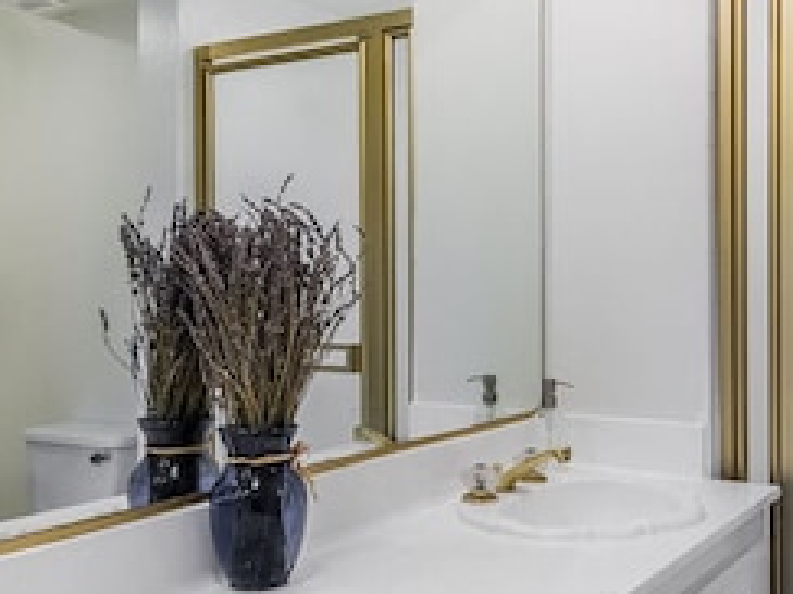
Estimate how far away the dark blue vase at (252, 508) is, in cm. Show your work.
Edge pixels: (259, 428), (259, 591)
True size: about 22.4 cm
Size in the image = 591 - 428 = 163 px
Focal length: about 930 px
Distance from the camera = focal length * true size / size in the image = 930 * 22.4 / 163 = 127.8 cm
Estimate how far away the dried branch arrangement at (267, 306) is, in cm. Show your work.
Edge pixels: (285, 182), (285, 428)
True size: about 33.7 cm
Size in the image = 428 - 182 = 246 px
Distance from the camera = focal length * true size / size in the image = 930 * 33.7 / 246 = 127.4 cm
